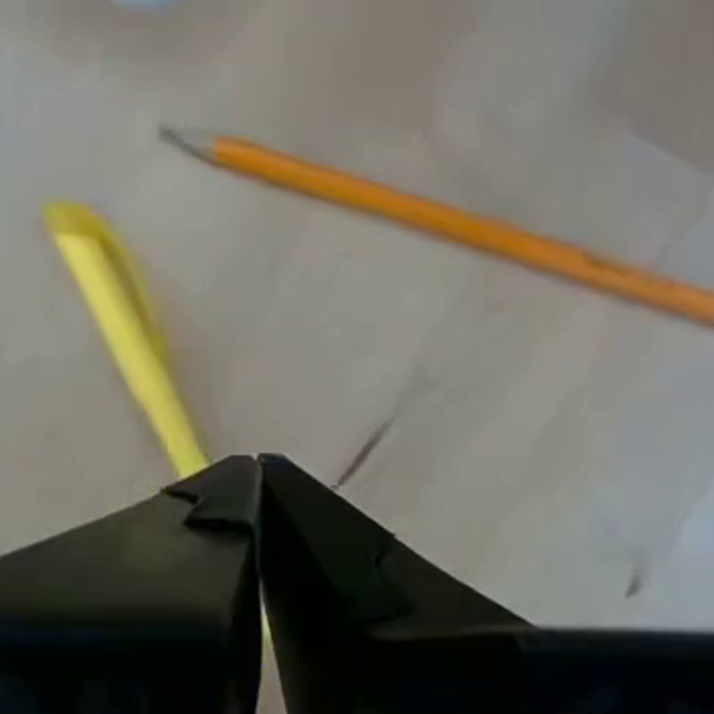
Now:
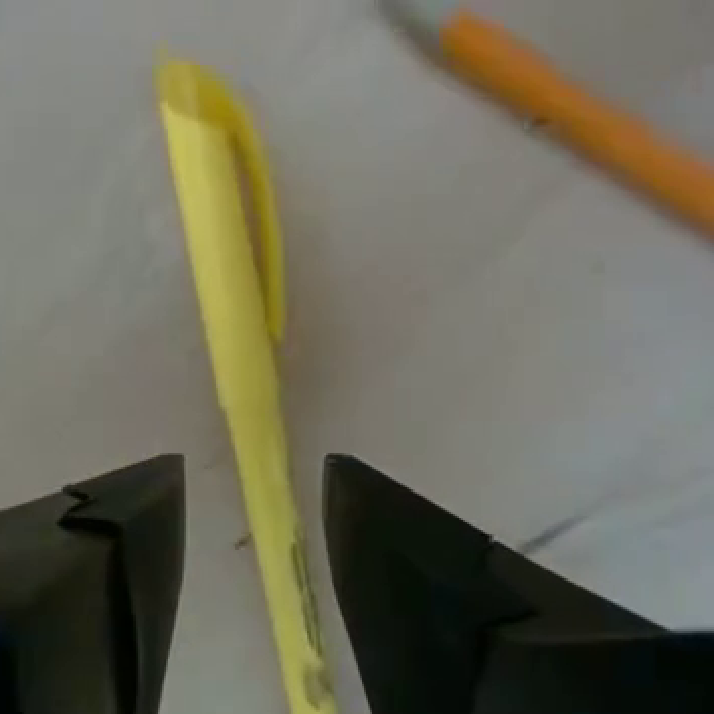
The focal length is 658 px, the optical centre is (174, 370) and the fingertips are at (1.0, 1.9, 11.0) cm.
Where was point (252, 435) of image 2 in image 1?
[161, 417]
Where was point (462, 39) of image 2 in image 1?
[222, 151]
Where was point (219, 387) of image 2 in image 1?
[132, 392]
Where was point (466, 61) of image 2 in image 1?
[231, 162]
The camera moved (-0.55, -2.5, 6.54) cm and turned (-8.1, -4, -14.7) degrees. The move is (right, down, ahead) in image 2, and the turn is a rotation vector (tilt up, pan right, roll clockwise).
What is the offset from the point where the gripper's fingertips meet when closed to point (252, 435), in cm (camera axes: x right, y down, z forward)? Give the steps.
Same point in image 1: (161, 417)
Lens distortion: small
With the camera's turn undone = (161, 417) rotated by (8.1, 4, 14.7) degrees = (207, 326)
Disparity in y = 326 - 435 = -109 px
Pixels from centre = 326 - 370 = -44 px
Depth = (focal length × move down - pixels from centre × move ahead) / disparity = (658 × (-2.5) - (-44) × 6.54) / (-109) = (-1645 - (-287.76)) / (-109) = -1357.24 / (-109) = 12.5 cm
Right of the camera = (x - centre x) × depth / focal length = (252 - 174) × 12.5 / 658 = 1.5 cm
Down from the camera = (y - centre y) × depth / focal length = (435 - 370) × 12.5 / 658 = 1.2 cm
From the fingertips = (right, down, depth) - fingertips = (1.5, 1.2, 12.5) - (1.0, 1.9, 11.0) = (0.5, -0.7, 1.5) cm
Is that point where the fingertips would close? no
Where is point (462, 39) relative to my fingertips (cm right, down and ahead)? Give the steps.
Same point in image 1: (222, 151)
Lens distortion: small
With the camera's turn undone = (222, 151) rotated by (8.1, 4, 14.7) degrees = (343, 67)
Disparity in x = 343 - 462 = -119 px
Pixels from centre = 343 - 174 = 169 px
Depth = (focal length × move right - pixels from centre × move ahead) / disparity = (658 × (-0.55) - 169 × 6.54) / (-119) = (-361.9 - 1105.26) / (-119) = -1467.16 / (-119) = 12.3 cm
Right of the camera = (x - centre x) × depth / focal length = (462 - 174) × 12.3 / 658 = 5.4 cm
Down from the camera = (y - centre y) × depth / focal length = (39 - 370) × 12.3 / 658 = -6.2 cm
From the fingertips = (right, down, depth) - fingertips = (5.4, -6.2, 12.3) - (1.0, 1.9, 11.0) = (4.4, -8.1, 1.3) cm
Is that point where the fingertips would close? no
